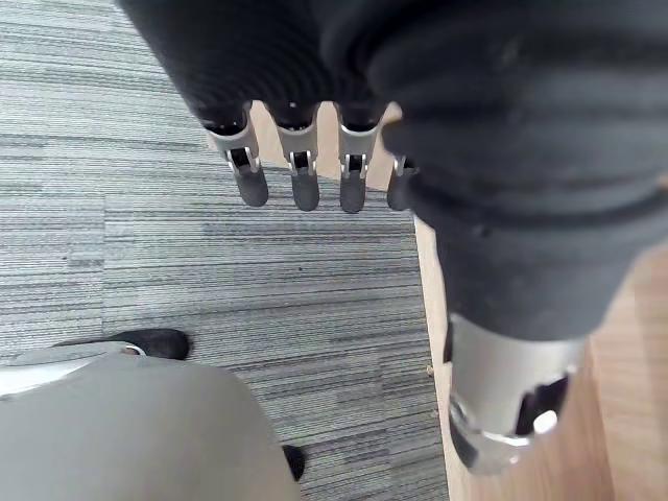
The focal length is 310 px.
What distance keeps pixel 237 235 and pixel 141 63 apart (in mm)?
383

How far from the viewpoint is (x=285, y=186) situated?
65.0 cm

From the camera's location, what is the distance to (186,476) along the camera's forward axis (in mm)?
156

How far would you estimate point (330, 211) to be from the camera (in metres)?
0.669

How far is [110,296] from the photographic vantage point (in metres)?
0.525

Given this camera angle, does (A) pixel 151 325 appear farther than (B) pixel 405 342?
No

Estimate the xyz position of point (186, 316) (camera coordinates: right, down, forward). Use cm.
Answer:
(-27.4, 10.1, 55.3)

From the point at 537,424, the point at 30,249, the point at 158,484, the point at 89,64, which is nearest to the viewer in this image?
the point at 537,424

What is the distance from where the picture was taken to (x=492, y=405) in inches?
2.39

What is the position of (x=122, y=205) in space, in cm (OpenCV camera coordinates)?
(-38.8, -9.4, 55.7)

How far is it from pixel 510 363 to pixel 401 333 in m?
0.634

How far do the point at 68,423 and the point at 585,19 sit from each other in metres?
0.248

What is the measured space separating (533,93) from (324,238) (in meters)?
0.622

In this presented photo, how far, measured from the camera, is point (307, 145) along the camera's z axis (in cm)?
14.2

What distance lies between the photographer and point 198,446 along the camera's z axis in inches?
6.91

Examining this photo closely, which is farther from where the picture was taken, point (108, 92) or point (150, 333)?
point (108, 92)

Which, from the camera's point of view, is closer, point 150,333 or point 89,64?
point 150,333

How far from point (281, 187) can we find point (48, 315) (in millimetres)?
438

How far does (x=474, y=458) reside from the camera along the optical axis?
2.87 inches

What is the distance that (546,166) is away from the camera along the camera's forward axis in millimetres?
39

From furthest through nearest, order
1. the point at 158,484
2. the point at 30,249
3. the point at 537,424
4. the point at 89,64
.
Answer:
the point at 89,64
the point at 30,249
the point at 158,484
the point at 537,424

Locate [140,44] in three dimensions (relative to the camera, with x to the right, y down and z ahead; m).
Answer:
(-0.398, -0.420, 0.620)

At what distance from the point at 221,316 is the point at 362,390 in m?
0.304
